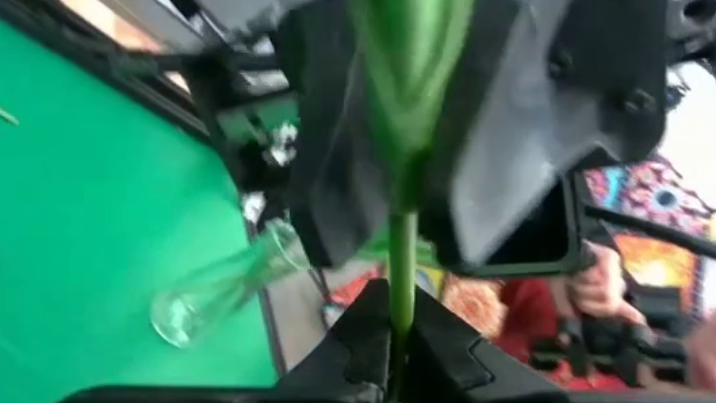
[INFO] lens-to-broad leaf located at <414, 48> distance (m): 0.069
[INFO] the broad leaf located at <414, 48> distance from point <159, 260> (m): 0.404
[INFO] lens-to-point <145, 363> distance (m): 0.337
[INFO] point <425, 102> vs point <150, 254> nearer camera: point <425, 102>
[INFO] depth reading for point <202, 217> (m): 0.508
